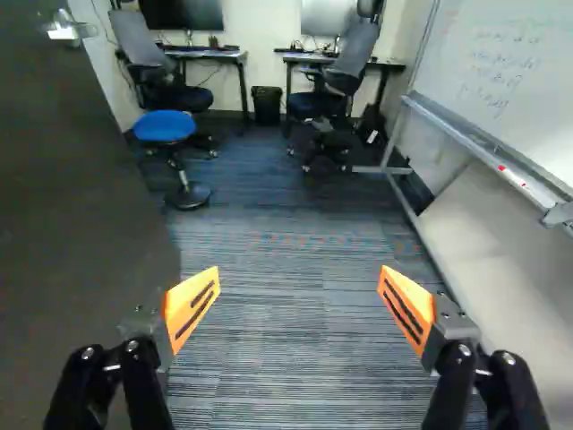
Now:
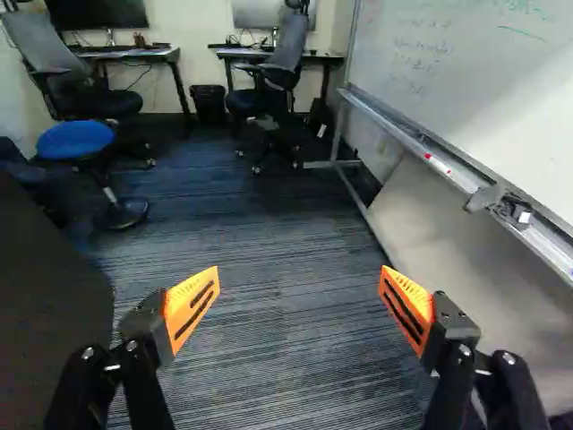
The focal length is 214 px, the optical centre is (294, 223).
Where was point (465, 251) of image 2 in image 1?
[527, 269]
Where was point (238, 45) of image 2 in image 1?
[301, 50]
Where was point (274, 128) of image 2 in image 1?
[329, 130]
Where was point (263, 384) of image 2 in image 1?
[305, 365]
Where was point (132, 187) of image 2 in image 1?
[198, 174]
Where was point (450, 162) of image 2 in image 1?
[525, 176]
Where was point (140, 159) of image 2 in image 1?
[204, 150]
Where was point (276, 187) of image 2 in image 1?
[324, 187]
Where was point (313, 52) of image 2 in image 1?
[374, 59]
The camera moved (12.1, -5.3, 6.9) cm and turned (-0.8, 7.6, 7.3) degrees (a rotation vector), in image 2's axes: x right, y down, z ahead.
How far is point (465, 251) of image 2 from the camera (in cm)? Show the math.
In image 1: (527, 269)
Lens distortion: too large to triangulate
Depth by eye: about 85.3 cm
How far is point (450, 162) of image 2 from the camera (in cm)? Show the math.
In image 1: (525, 176)
Lens distortion: too large to triangulate
Depth by eye: about 71.5 cm
